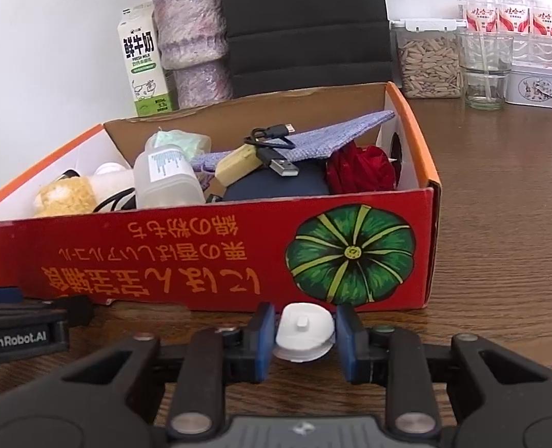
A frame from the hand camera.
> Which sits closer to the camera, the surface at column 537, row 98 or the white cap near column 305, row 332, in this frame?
The white cap near column 305, row 332, I think.
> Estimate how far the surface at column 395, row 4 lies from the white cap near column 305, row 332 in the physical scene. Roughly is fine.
I get 65cm.
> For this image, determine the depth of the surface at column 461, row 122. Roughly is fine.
The camera is 44cm from the surface at column 461, row 122.
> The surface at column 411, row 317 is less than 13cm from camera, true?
no
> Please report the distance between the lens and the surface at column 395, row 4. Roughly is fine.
Its depth is about 57cm.
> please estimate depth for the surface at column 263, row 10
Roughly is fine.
Looks like 54cm.
